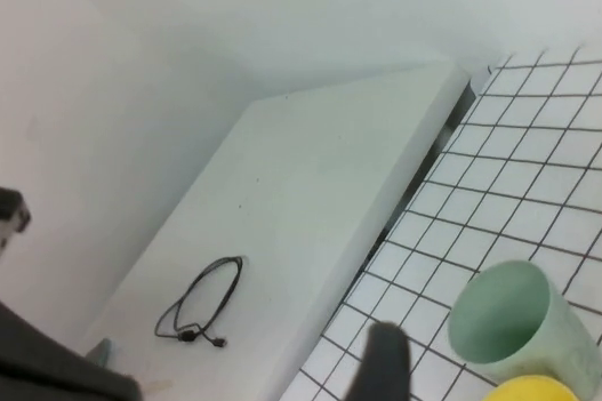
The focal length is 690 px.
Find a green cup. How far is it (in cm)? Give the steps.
Location: (513, 327)
Endpoints: (486, 375), (570, 308)
Apparent size = √((570 - 486)² + (375 - 308)²) = 107 px
True size ≈ 6.6 cm
Distance from the camera = focal length × true size / apparent size = 690 × 6.6 / 107 = 42.6 cm
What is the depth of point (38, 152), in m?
1.198
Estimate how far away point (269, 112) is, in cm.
119.9
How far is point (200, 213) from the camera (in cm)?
115.7
